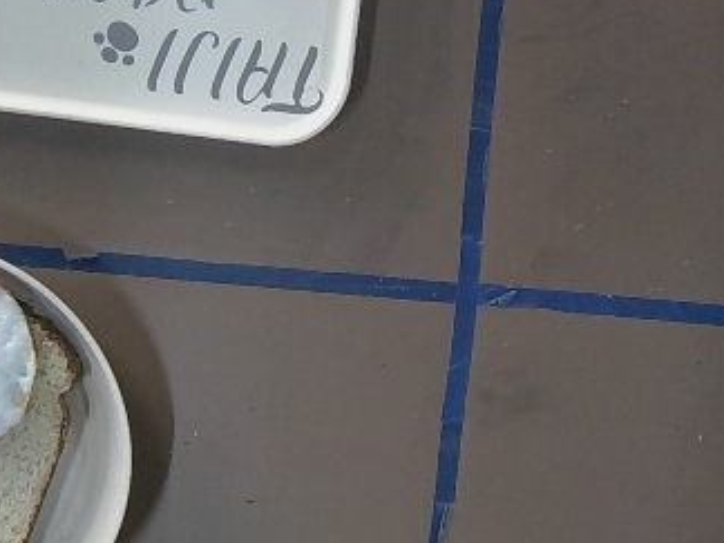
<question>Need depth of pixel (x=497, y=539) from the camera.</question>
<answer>49.7 cm</answer>
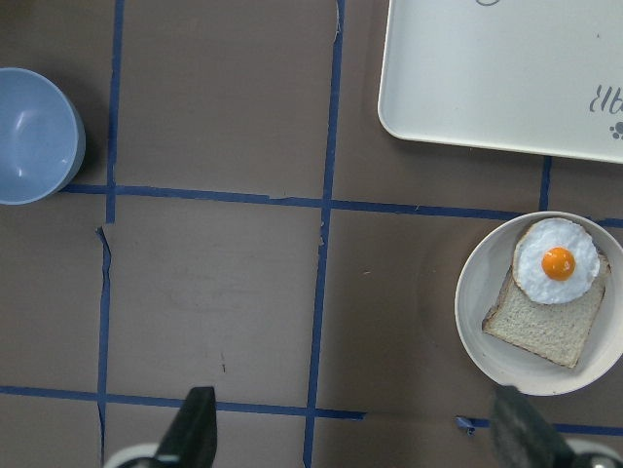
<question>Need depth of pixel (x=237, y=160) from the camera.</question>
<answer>50.1 cm</answer>
